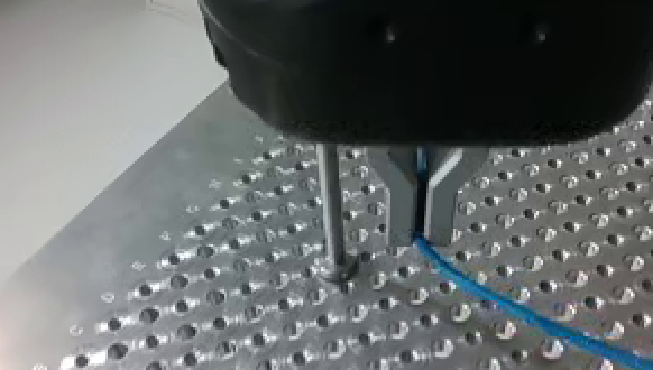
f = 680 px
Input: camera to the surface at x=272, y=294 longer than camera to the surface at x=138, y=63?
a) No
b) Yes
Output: a) No
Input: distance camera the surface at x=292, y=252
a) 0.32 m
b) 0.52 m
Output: a) 0.32 m
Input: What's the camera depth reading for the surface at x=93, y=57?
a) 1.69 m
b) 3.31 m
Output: a) 1.69 m
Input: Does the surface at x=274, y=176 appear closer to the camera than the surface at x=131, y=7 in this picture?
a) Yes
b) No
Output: a) Yes
